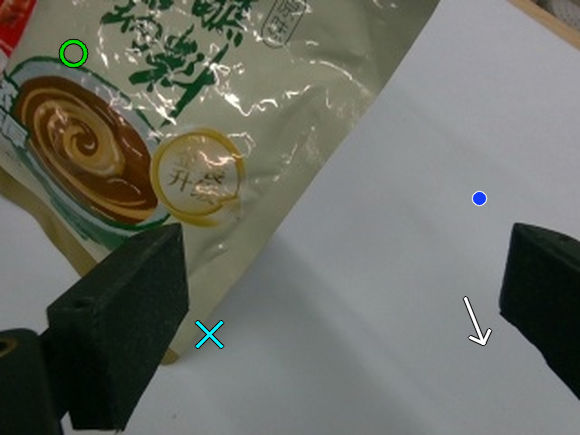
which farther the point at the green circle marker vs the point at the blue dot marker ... The point at the blue dot marker.
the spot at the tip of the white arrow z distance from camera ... 0.162 m.
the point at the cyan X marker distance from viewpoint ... 0.145 m.
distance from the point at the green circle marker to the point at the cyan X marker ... 0.107 m.
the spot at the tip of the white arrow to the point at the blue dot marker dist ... 0.080 m.
